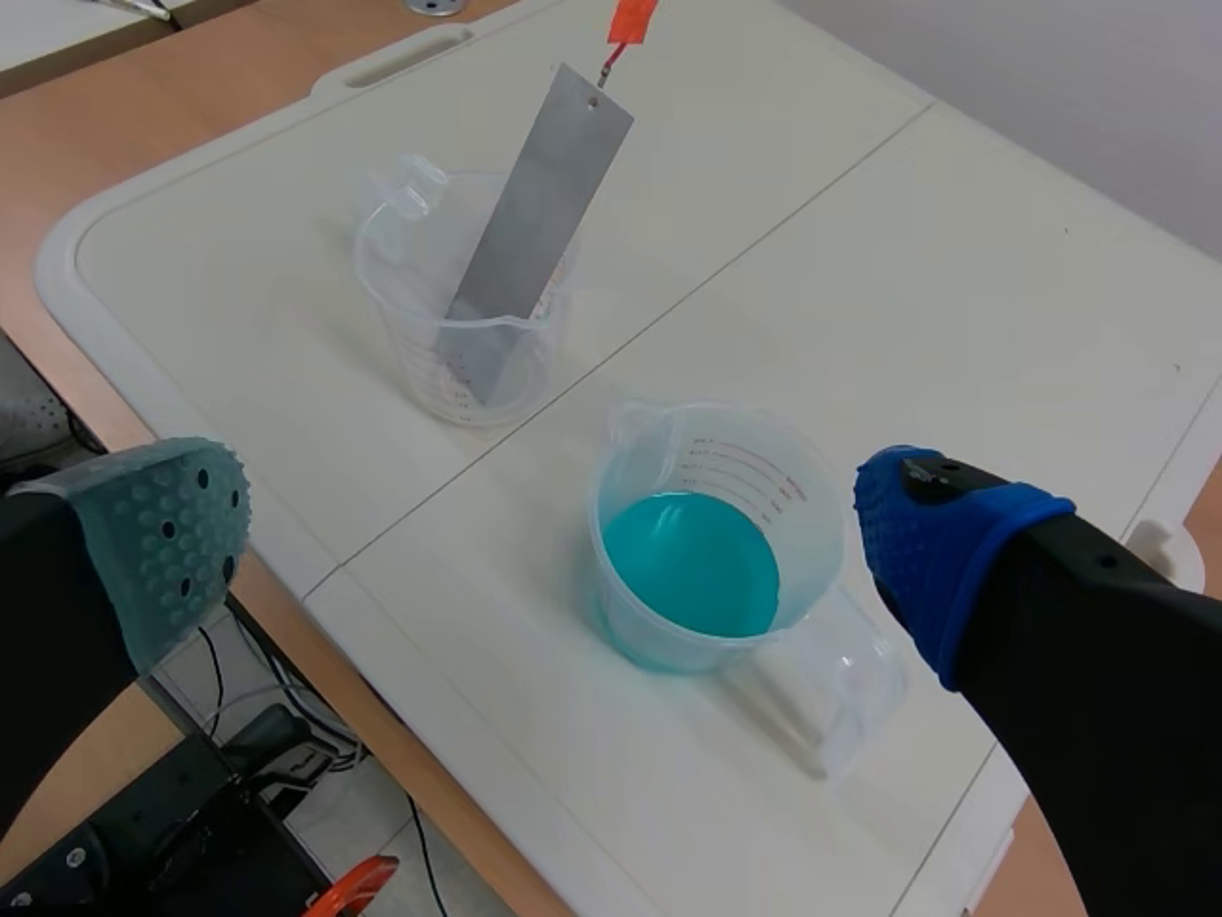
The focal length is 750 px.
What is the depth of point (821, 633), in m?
0.304
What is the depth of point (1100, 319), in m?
0.454
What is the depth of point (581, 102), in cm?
29.9
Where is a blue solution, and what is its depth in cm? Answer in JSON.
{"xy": [694, 558], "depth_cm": 32.8}
